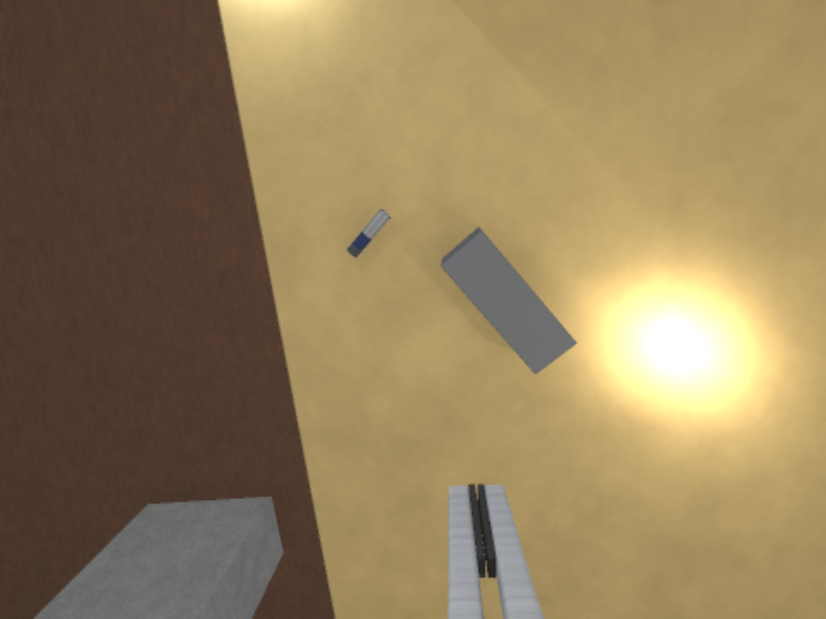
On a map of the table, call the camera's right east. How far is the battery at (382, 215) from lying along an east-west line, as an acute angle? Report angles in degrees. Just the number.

49

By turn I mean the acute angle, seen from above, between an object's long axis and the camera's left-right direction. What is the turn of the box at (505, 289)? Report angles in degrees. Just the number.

48

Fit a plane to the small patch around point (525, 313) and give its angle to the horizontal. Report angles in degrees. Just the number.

0

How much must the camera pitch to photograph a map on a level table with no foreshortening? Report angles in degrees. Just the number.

15

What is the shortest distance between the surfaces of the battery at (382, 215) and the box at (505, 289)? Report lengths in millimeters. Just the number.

53

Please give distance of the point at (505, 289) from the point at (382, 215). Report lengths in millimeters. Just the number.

114

